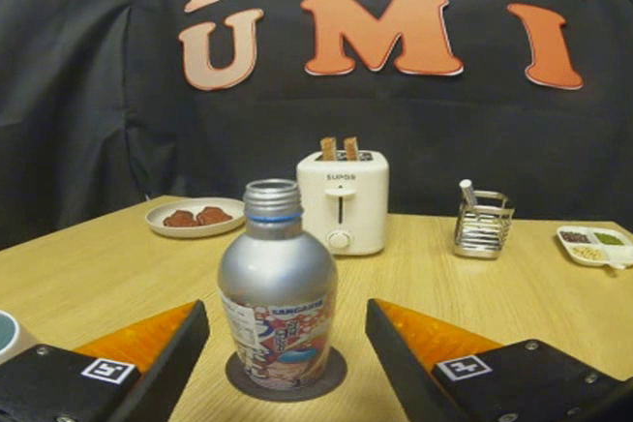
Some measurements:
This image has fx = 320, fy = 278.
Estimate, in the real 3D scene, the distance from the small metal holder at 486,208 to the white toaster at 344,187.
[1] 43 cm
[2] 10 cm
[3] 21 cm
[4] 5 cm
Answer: 3
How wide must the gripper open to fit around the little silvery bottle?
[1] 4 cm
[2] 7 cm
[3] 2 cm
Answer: 2
